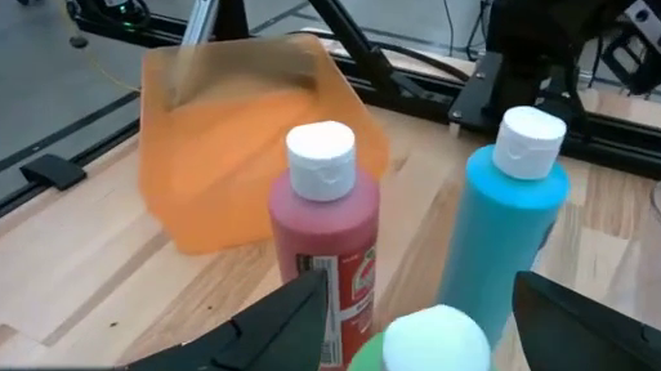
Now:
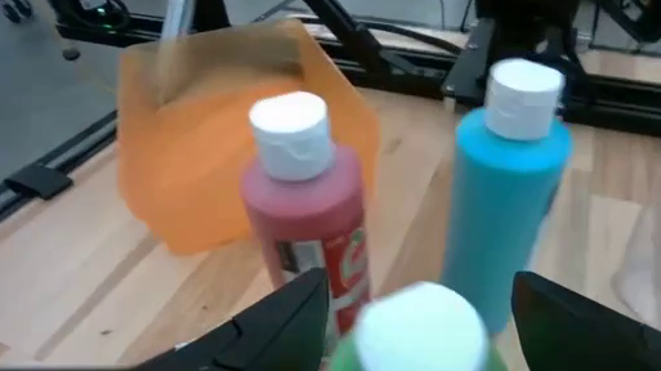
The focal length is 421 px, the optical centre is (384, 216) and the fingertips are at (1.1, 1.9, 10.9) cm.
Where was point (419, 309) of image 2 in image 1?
[435, 327]
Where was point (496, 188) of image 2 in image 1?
[500, 221]
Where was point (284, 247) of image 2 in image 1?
[303, 260]
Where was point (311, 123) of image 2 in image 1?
[341, 152]
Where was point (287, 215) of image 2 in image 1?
[310, 232]
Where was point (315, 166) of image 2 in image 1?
[339, 190]
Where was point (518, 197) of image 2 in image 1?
[518, 230]
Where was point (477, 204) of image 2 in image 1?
[481, 233]
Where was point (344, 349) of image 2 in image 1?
[362, 358]
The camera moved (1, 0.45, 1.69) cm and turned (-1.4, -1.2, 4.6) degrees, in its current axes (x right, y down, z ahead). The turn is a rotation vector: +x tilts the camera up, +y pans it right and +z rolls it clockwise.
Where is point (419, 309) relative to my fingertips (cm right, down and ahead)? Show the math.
In image 1: (435, 327)
Lens distortion: small
Without the rotation = (435, 327) rotated by (1.4, 1.2, -4.6) degrees = (452, 312)
Shift in x = 452 - 419 = 33 px
Pixels from centre = 452 - 384 = 68 px
Depth = (focal length * move right - pixels from centre * move ahead) / shift = (421 * 1 - 68 * 1.69) / 33 = (421 - 114.92) / 33 = 306.08 / 33 = 9.3 cm
Right of the camera = (x - centre x) * depth / focal length = (419 - 384) * 9.3 / 421 = 0.8 cm
Down from the camera = (y - centre y) * depth / focal length = (309 - 216) * 9.3 / 421 = 2.1 cm
Offset = (right, down, depth) - fingertips = (0.8, 2.1, 9.3) - (1.1, 1.9, 10.9) = (-0.3, 0.2, -1.6) cm
Would closing now pinch that exact spot? yes
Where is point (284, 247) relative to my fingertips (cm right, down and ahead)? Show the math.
In image 1: (303, 260)
Lens distortion: small
Without the rotation = (303, 260) rotated by (1.4, 1.2, -4.6) degrees = (316, 255)
Shift in x = 316 - 284 = 32 px
Pixels from centre = 316 - 384 = -68 px
Depth = (focal length * move right - pixels from centre * move ahead) / shift = (421 * 1 - (-68) * 1.69) / 32 = (421 - (-114.92)) / 32 = 535.92 / 32 = 16.7 cm
Right of the camera = (x - centre x) * depth / focal length = (284 - 384) * 16.7 / 421 = -4.0 cm
Down from the camera = (y - centre y) * depth / focal length = (247 - 216) * 16.7 / 421 = 1.2 cm
Offset = (right, down, depth) - fingertips = (-4.0, 1.2, 16.7) - (1.1, 1.9, 10.9) = (-5.1, -0.7, 5.8) cm
Would closing now pinch that exact spot? no
